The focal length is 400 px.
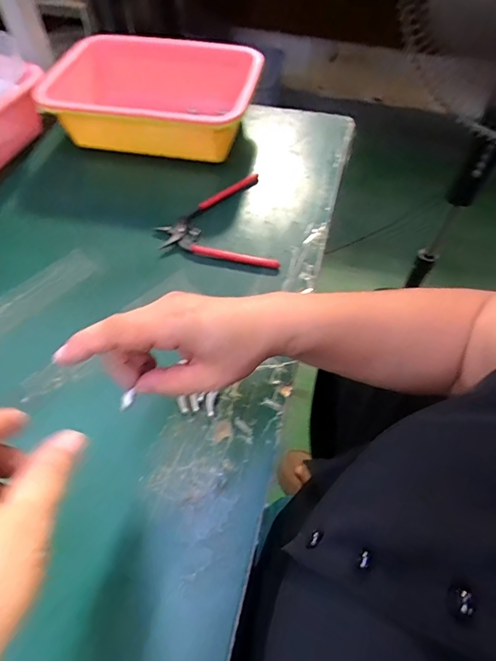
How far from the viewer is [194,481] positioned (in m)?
0.32

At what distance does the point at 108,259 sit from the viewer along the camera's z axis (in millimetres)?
442

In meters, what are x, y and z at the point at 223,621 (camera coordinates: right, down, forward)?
(-0.017, 0.198, 0.273)

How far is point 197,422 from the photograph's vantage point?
1.137 ft

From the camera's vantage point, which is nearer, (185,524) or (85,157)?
(185,524)

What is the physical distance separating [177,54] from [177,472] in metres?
0.55

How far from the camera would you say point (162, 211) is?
48.2cm

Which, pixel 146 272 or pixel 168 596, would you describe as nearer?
pixel 168 596

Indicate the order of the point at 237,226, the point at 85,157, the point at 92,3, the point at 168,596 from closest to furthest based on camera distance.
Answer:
the point at 168,596 < the point at 237,226 < the point at 85,157 < the point at 92,3

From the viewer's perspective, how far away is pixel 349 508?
22.2 cm

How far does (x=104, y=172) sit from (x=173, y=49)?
0.684 ft

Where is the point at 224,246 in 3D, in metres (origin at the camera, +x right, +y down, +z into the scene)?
(-0.027, -0.097, 0.463)

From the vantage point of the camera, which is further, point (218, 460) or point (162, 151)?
point (162, 151)

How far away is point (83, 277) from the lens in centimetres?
43.4

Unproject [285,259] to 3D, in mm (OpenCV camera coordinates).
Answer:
(42, -79, 447)

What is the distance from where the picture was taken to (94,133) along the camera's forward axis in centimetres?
51.6

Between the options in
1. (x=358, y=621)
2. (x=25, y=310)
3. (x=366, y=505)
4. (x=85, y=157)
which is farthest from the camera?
(x=85, y=157)

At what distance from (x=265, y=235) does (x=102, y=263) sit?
0.614ft

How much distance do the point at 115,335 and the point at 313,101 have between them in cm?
230.9

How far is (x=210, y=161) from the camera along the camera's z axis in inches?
20.86

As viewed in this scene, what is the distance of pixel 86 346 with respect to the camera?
22.9cm

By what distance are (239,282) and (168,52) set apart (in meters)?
0.37

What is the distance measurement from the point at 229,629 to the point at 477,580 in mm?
189
